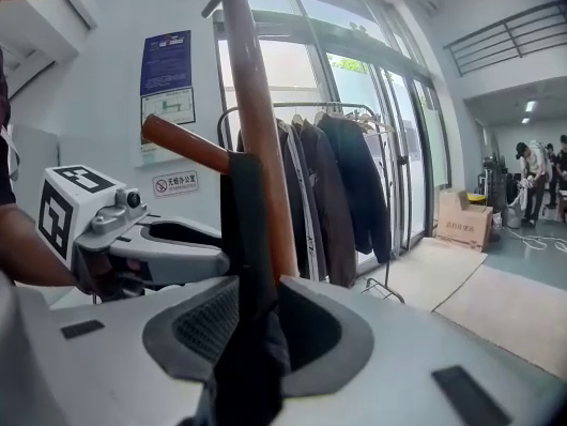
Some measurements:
Question: Before I do anything, I need to know how wide the peg is.
Answer: 1.7 centimetres.

